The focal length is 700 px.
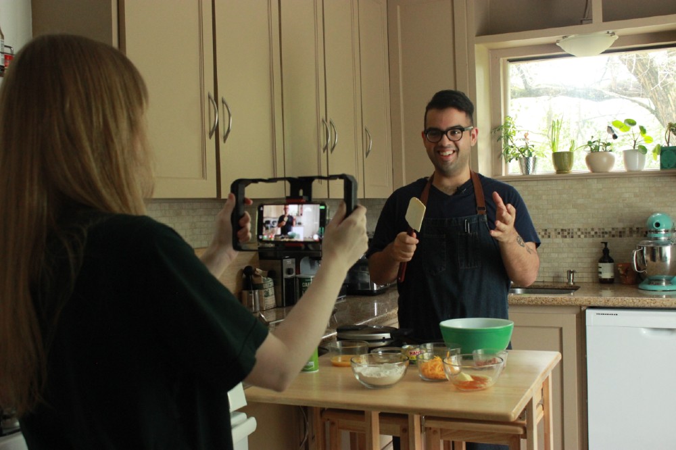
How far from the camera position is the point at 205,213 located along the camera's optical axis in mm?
2881

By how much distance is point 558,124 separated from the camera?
392 cm

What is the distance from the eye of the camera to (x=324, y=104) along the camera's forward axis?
3.09 metres

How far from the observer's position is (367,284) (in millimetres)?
3494

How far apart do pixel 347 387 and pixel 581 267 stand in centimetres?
249

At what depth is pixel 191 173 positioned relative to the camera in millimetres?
2201

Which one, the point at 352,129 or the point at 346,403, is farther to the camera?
the point at 352,129

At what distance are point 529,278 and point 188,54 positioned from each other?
134 centimetres

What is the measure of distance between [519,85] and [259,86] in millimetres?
2001

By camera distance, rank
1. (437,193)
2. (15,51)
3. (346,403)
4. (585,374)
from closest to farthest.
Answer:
(346,403), (15,51), (437,193), (585,374)

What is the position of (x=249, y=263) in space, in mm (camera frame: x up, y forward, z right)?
(-167, 3061, -388)

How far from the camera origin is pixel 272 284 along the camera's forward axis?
9.95 ft

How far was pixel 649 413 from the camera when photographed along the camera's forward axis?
10.2 feet

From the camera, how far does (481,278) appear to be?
2.40 meters

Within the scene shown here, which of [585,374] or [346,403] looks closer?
[346,403]

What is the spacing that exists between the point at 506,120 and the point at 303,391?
8.65 feet

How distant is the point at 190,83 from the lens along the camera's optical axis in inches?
86.4

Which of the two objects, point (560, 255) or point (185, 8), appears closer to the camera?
point (185, 8)

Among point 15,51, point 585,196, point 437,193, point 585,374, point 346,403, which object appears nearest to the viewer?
point 346,403

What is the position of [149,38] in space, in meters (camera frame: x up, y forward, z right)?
(0.54, 2.03, -0.55)

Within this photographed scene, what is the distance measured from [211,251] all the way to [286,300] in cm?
178

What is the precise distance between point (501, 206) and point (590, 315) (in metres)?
1.33

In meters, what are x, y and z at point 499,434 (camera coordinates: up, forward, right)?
(-0.53, 1.76, 0.41)
